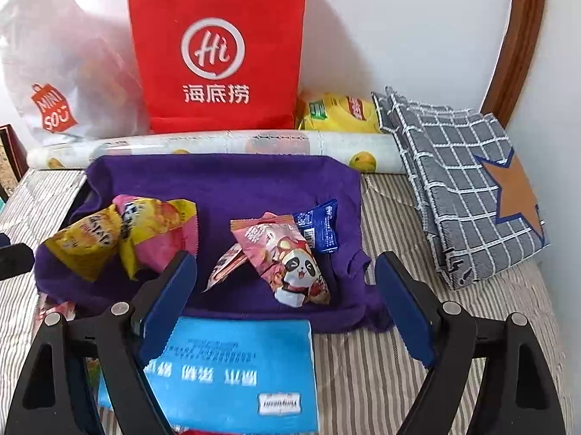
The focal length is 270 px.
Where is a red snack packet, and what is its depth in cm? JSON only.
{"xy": [272, 241], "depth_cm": 21.5}
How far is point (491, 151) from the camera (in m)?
0.352
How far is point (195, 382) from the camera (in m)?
0.126
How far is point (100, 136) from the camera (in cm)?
33.5
